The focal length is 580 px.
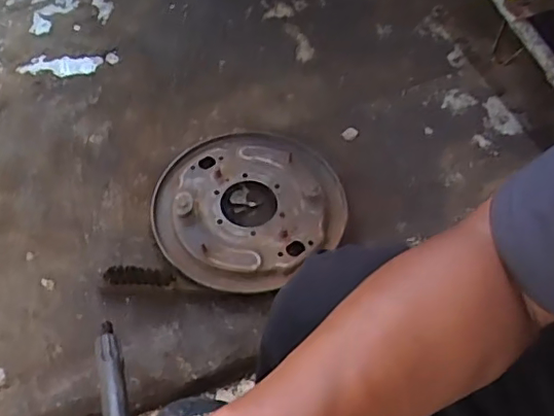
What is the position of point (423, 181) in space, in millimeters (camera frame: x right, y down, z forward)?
(235, -42, 937)

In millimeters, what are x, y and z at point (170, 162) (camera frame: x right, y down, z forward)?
(-180, -77, 963)

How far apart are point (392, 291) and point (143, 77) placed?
0.829m

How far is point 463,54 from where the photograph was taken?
1.078 meters

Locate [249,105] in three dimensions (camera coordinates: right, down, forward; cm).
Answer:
(-5.0, -18.2, 102.5)

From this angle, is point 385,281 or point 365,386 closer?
point 365,386

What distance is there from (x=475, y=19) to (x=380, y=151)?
0.352 metres

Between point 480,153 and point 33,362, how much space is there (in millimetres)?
770

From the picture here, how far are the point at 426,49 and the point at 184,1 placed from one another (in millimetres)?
486

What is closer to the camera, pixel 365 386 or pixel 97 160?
pixel 365 386

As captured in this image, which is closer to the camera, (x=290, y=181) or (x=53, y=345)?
(x=53, y=345)

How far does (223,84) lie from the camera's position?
1.054 meters

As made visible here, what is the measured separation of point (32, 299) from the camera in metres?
0.844

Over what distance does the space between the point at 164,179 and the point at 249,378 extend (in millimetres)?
334

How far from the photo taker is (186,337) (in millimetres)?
810

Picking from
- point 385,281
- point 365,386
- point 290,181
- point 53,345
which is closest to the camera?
point 365,386

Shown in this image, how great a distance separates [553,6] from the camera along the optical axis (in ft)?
3.195

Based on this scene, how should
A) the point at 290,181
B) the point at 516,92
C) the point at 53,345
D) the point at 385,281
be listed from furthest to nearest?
the point at 516,92
the point at 290,181
the point at 53,345
the point at 385,281

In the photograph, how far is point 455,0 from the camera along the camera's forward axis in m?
1.139

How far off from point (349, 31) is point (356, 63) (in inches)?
3.51

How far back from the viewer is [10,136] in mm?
987

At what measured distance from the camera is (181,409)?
74.8 cm

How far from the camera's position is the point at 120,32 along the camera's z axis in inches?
44.15
